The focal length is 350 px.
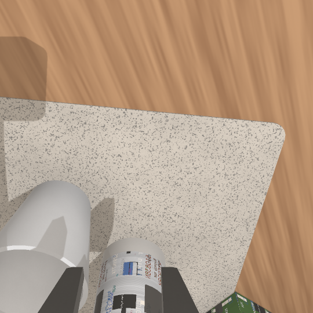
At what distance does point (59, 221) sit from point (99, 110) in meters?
0.07

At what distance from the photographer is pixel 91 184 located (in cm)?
26.2

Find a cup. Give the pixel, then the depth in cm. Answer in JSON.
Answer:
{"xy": [40, 230], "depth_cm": 20.3}

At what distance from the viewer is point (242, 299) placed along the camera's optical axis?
0.32m

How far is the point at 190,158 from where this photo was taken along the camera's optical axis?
0.822 ft

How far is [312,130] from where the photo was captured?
0.24 metres

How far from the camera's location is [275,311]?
0.34 metres

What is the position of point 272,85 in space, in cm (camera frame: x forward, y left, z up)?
(22.5, -7.3, 4.5)

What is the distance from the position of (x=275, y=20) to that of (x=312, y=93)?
0.177 feet

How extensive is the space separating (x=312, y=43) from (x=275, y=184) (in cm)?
10.2

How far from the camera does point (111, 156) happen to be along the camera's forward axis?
0.819ft

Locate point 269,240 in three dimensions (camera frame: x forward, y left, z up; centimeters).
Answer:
(29.3, -9.3, -6.9)

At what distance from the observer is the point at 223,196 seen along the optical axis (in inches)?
10.57

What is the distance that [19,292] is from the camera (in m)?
0.23

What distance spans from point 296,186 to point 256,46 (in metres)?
0.11
